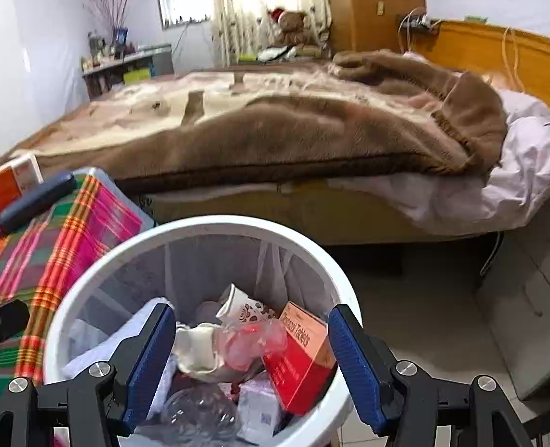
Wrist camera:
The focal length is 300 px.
**Distance, the plaid table at (30,254) to the surface at (164,204)? Round it.**
14 in

**For this image, is the plaid table at (30,254) less than 5 in away from the camera? Return a boolean.**
False

**Give the depth of the surface at (450,338) relative to the camera. Round it.**
26 in

